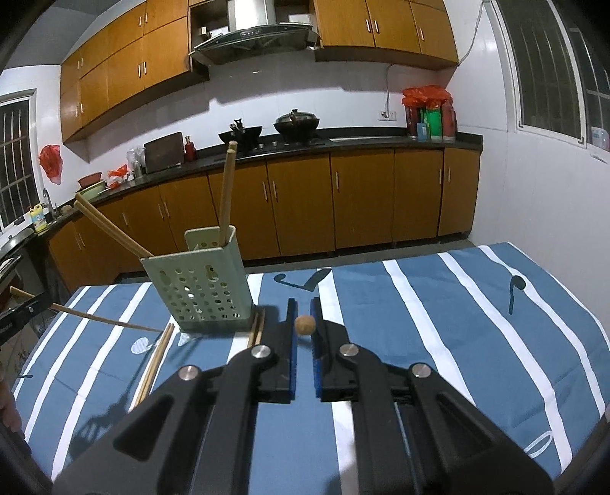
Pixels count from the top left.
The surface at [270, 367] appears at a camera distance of 0.074 m.
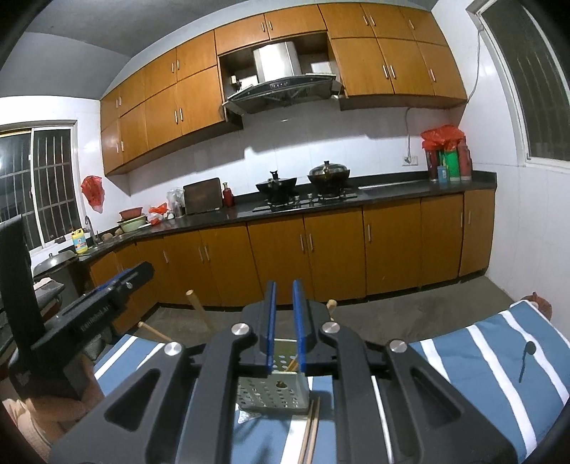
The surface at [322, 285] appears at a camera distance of 1.508 m.
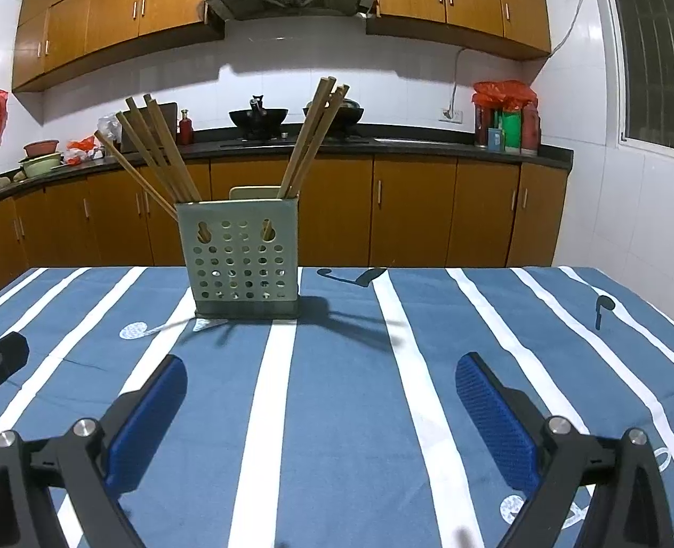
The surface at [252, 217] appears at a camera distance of 0.324 m.
